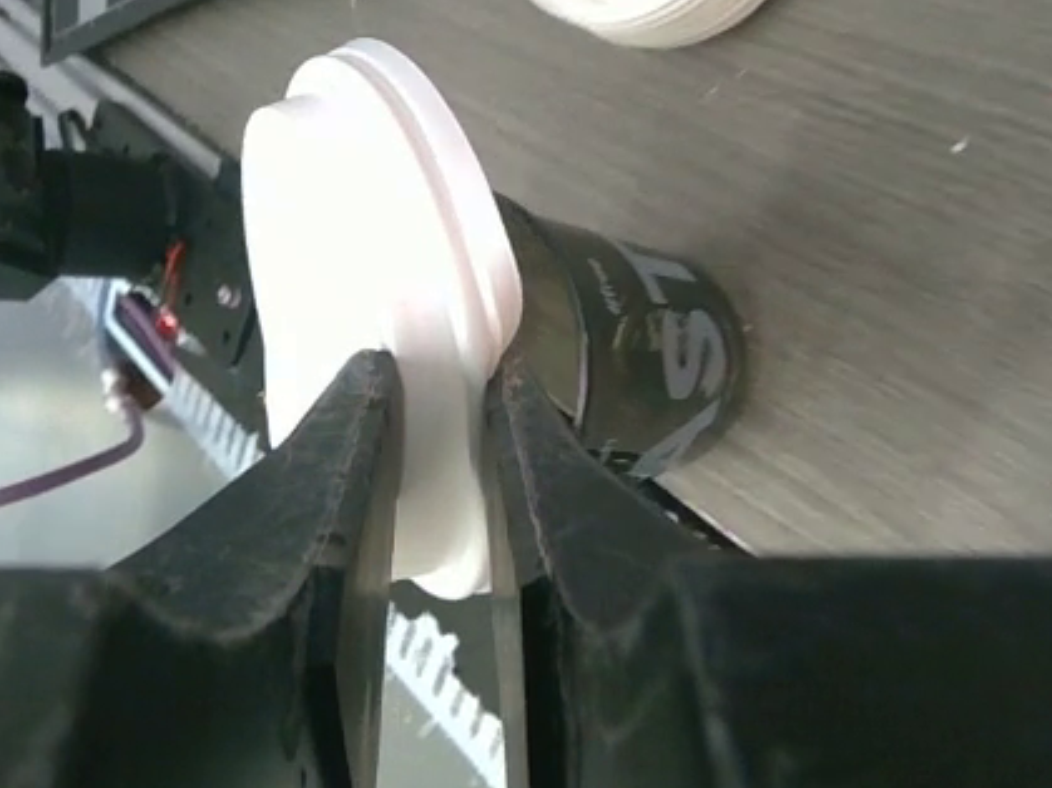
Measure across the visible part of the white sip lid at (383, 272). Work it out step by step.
Physical span ≈ 7.9 cm
Edge pixels: (357, 41), (419, 583)
Span in pixels = √((419 - 357)² + (583 - 41)²) = 546 px
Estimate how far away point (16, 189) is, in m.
0.465
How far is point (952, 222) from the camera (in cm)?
27.7
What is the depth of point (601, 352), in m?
0.254
